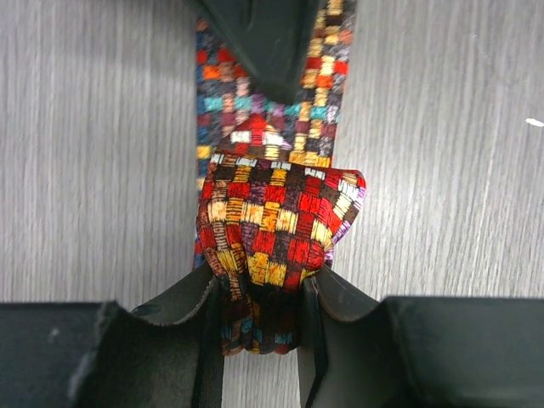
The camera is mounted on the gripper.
How far left or right should I steer the arm to line up with the necktie at (276, 208)? Give it in centimetres.
right: 0.4
